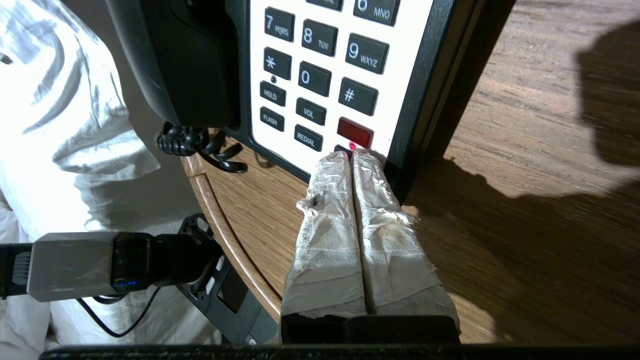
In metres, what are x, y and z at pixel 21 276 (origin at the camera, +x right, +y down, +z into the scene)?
(-0.328, 0.104, 0.351)

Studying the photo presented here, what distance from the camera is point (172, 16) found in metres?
0.13

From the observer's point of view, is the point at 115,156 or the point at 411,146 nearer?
the point at 411,146

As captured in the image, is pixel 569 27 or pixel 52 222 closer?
pixel 569 27

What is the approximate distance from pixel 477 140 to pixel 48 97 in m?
0.55

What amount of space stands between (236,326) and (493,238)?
1.561 feet

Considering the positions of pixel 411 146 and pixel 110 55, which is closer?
pixel 411 146

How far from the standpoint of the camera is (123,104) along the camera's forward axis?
0.49m

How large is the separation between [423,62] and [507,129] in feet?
0.14

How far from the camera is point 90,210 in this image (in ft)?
1.79

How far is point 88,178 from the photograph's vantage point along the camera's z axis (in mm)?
514

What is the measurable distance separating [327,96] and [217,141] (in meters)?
0.09

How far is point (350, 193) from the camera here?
0.334ft

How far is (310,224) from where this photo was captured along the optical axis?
90 millimetres

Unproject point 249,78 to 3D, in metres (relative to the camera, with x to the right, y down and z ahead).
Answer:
(-0.034, -0.049, 0.153)

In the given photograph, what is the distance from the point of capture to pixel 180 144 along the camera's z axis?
0.655 ft

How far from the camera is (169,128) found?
187 mm
